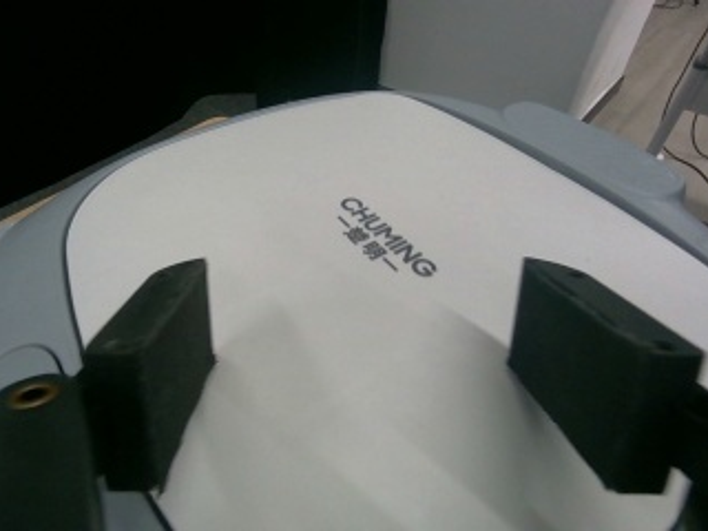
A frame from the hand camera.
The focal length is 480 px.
Prompt: Where along the depth axis is the point at x=702, y=184, counting from the camera?
Response: 172 cm.

Prompt: Estimate depth: the point at x=481, y=310.
Response: 11 cm.

Prompt: Along the viewing direction, how far away is the point at x=686, y=43?
Response: 260 cm.

